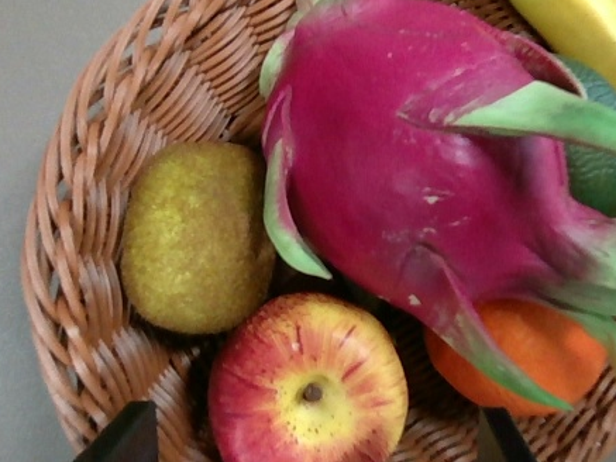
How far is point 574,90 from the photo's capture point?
18.5 centimetres

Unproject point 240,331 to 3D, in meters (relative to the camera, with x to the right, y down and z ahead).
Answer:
(-0.022, 0.033, 0.180)

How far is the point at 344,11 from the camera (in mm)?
177

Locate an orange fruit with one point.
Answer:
[518,352]

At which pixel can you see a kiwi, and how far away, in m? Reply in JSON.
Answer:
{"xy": [196, 237], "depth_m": 0.176}

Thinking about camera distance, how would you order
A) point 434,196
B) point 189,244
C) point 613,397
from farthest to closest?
point 613,397, point 189,244, point 434,196

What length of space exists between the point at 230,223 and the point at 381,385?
71mm

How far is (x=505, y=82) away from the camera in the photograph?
15.9cm

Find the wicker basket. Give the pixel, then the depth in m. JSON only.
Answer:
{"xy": [110, 352], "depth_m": 0.177}

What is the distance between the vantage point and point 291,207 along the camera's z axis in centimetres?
17.8

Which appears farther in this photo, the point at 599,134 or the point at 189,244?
the point at 189,244

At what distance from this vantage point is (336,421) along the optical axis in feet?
0.563

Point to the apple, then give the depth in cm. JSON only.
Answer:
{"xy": [309, 397], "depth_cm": 17.1}

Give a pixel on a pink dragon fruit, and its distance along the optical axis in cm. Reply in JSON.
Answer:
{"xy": [419, 168], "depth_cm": 15.5}

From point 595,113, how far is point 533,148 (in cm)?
2.4

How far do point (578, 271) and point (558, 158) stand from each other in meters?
0.036

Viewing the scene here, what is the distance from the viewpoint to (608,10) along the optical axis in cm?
24.2

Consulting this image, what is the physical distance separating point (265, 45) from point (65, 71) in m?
0.084

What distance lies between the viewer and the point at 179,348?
215mm

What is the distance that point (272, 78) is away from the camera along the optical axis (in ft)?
0.675

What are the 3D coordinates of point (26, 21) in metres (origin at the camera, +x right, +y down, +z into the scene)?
(-0.114, -0.085, 0.230)

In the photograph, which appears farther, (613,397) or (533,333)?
(613,397)
